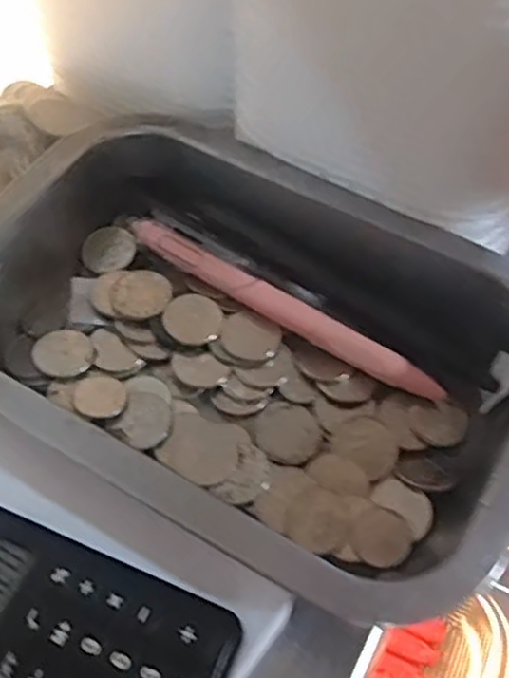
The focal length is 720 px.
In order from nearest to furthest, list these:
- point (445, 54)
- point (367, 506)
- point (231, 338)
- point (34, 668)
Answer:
point (34, 668) < point (445, 54) < point (367, 506) < point (231, 338)

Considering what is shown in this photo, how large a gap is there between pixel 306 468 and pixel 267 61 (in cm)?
14.2

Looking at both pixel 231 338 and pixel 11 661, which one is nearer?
pixel 11 661

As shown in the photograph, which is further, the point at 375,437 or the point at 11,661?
the point at 375,437

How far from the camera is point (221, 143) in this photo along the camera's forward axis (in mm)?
284

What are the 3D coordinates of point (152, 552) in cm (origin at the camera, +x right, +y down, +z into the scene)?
(-3.1, 6.5, 21.9)

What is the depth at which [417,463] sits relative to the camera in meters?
0.252

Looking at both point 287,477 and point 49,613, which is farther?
point 287,477

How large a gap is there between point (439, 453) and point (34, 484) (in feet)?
0.455

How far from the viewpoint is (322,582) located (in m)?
0.192

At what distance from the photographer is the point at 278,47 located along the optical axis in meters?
0.245

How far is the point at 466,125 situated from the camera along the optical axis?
0.221 m

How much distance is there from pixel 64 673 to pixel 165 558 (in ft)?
0.143

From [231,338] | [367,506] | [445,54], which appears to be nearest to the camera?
[445,54]

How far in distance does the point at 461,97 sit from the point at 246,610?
6.45 inches

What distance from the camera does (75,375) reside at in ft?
0.875

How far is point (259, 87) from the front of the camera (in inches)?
10.37

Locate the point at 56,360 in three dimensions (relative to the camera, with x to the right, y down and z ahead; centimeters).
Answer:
(-7.3, 0.8, 26.6)

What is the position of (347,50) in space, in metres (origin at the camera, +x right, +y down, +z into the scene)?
(0.029, -0.090, 0.227)

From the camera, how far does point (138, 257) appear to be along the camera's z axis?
29.5cm

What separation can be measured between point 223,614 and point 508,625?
1.902 ft

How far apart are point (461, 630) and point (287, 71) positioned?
2.104 ft

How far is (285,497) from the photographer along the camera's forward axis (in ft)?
0.791
